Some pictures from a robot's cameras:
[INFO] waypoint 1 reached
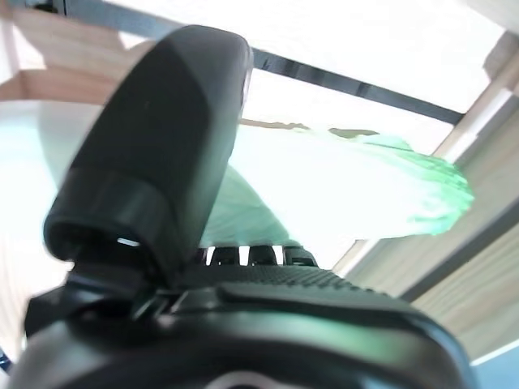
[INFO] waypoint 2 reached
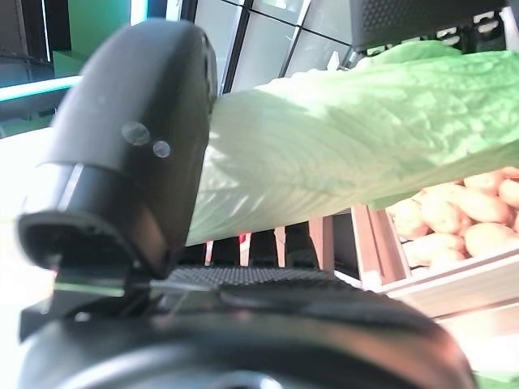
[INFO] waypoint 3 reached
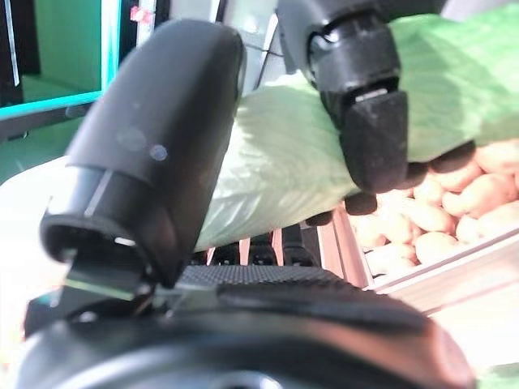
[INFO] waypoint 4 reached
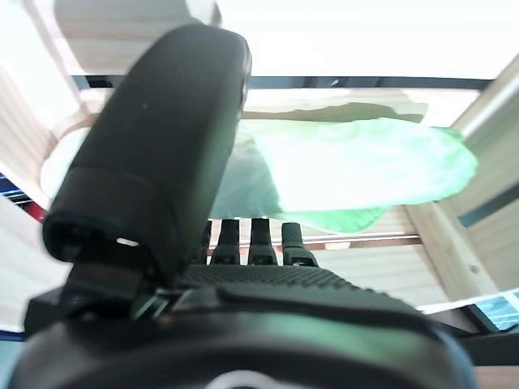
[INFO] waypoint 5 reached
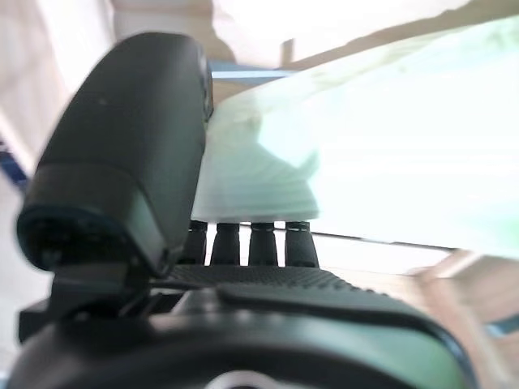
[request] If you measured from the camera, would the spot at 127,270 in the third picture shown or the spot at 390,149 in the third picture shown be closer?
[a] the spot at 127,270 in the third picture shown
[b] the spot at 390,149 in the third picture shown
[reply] [a]
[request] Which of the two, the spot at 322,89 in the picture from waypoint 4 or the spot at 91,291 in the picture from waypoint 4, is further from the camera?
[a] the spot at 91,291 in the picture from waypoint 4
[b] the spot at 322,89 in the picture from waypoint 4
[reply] [b]
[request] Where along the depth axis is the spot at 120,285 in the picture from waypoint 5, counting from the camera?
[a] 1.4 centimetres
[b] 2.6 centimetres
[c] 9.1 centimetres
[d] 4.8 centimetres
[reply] [d]
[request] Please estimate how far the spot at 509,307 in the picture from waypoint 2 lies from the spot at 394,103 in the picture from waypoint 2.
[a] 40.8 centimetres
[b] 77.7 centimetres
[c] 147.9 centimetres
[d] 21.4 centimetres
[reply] [a]
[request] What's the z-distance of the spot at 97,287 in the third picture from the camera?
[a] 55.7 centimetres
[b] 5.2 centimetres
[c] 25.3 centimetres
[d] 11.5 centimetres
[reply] [b]
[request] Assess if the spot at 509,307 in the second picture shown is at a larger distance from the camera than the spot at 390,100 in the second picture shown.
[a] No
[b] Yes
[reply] [b]
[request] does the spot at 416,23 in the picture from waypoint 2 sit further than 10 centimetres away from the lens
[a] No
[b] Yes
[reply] [b]
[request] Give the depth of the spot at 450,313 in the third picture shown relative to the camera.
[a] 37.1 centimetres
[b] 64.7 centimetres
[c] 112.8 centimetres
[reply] [a]
